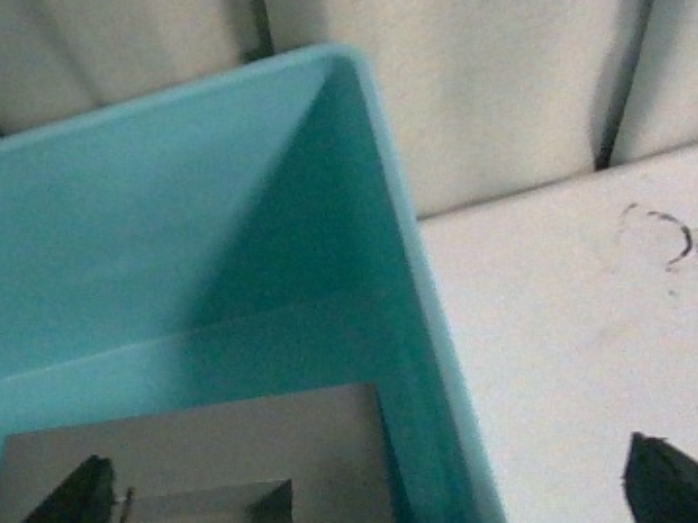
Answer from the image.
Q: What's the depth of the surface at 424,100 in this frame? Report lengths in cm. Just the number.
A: 24.2
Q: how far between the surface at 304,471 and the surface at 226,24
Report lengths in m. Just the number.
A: 0.119
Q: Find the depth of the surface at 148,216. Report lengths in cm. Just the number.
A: 22.7
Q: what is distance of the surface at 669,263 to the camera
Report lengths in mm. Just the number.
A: 269
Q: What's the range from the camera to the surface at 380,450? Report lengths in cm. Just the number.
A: 15.8
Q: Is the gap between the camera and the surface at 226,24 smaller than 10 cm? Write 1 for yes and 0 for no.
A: 0
